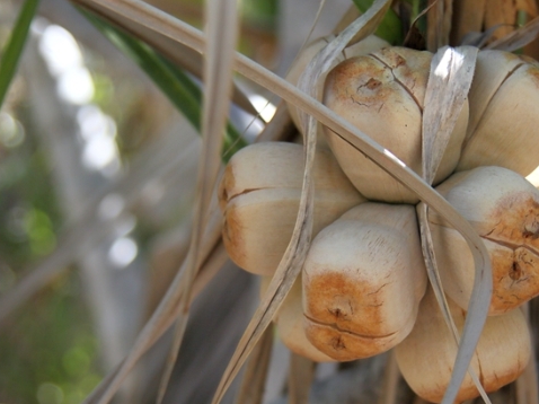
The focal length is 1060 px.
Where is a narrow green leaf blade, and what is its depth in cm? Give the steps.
Pixel: (167, 80)
Edges: (82, 10), (239, 148)
Apparent span = √((239 - 82)² + (148 - 10)²) = 209 px
Actual span ≈ 11.6 cm
Depth = focal length · actual span / apparent span = 1060 · 11.6 / 209 = 58.8 cm
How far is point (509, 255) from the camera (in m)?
0.417
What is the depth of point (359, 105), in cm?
43.4
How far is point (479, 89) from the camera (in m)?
0.450
